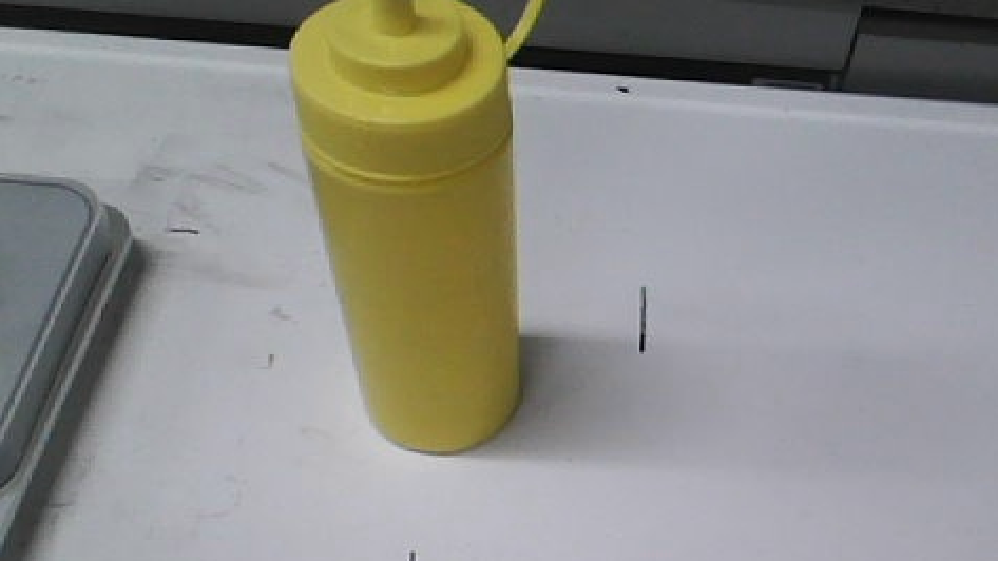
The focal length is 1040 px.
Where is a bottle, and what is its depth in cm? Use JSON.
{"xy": [397, 66], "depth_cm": 27.7}
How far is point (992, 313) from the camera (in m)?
0.480
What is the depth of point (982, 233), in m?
0.510
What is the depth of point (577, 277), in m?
0.472
